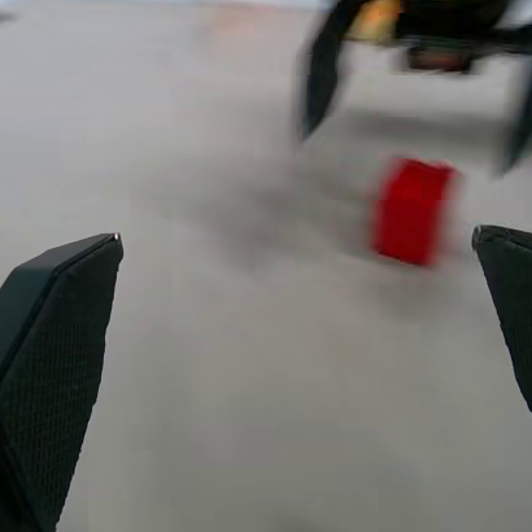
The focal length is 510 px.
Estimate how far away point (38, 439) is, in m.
0.065
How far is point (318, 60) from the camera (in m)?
0.255
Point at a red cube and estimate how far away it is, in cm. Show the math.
Location: (414, 191)
Opposite edges: (400, 260), (420, 162)
Size in the image = √((420 − 400)² + (260 − 162)²) = 100 px
Physical size ≈ 4.5 cm
Distance from the camera = focal length × physical size ÷ size in the image = 510 × 4.5 ÷ 100 = 22.9 cm
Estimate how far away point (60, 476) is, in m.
0.070
